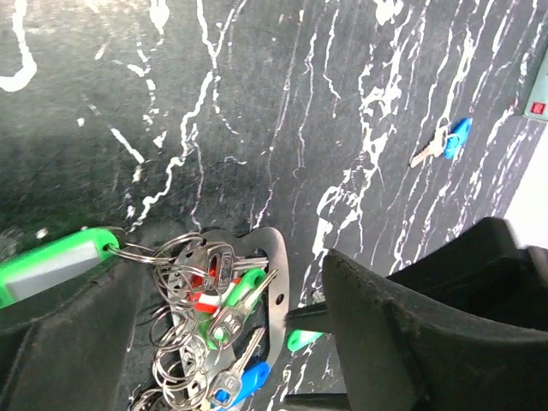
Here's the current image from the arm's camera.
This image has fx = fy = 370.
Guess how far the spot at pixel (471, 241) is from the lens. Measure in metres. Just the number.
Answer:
0.172
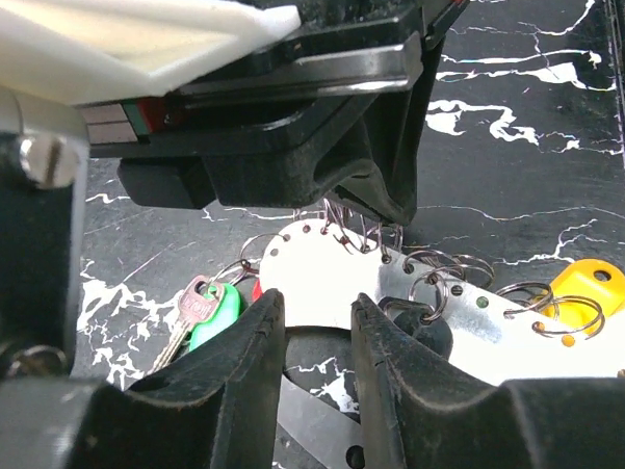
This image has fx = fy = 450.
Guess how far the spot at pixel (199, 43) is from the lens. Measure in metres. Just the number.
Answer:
0.065
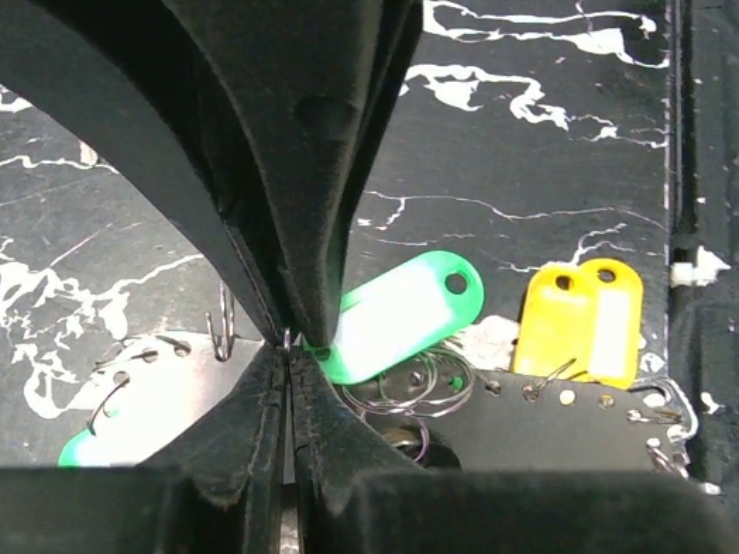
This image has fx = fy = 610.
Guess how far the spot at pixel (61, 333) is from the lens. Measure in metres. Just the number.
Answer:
0.221
